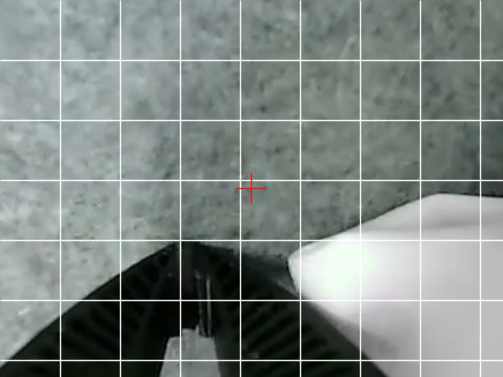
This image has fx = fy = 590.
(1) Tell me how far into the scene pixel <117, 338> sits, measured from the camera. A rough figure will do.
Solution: About 4 inches
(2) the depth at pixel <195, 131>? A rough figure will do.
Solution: About 4 inches
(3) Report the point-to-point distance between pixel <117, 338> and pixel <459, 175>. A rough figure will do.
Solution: About 3 inches
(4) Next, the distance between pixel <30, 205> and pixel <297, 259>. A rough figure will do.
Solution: About 2 inches
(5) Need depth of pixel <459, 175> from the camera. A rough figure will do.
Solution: About 5 inches
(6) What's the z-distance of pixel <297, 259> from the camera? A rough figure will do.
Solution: About 5 inches
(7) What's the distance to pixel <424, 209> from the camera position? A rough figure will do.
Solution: About 5 inches
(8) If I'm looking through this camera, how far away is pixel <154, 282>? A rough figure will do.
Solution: About 4 inches
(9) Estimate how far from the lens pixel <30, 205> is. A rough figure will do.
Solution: About 4 inches
